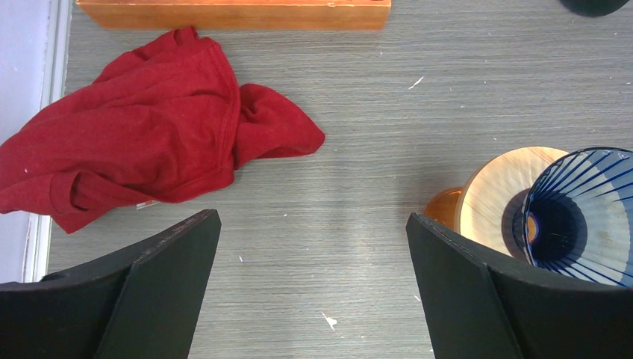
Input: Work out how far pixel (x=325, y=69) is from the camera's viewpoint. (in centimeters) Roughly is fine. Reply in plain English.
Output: Roughly 39 centimeters from the viewpoint.
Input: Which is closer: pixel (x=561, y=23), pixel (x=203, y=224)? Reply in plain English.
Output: Pixel (x=203, y=224) is closer to the camera.
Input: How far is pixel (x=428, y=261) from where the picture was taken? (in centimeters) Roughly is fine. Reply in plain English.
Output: 12 centimeters or so.
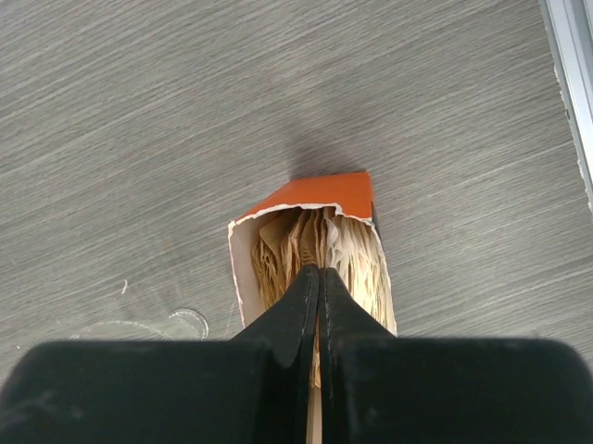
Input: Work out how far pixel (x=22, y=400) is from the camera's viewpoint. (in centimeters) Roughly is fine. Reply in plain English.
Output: Roughly 3 centimeters from the viewpoint.
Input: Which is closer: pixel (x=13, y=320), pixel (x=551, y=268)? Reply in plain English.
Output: Pixel (x=551, y=268) is closer to the camera.
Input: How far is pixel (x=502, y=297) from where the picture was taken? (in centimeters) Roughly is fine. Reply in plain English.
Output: 27 centimeters or so.
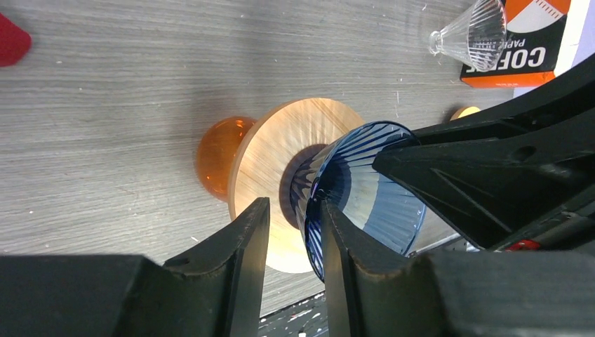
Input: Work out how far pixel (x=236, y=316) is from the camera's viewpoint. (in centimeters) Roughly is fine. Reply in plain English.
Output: Roughly 8 centimeters from the viewpoint.
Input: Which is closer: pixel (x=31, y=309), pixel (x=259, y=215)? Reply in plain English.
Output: Pixel (x=31, y=309) is closer to the camera.
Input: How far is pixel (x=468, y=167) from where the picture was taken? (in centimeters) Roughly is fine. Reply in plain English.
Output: 15 centimeters or so.
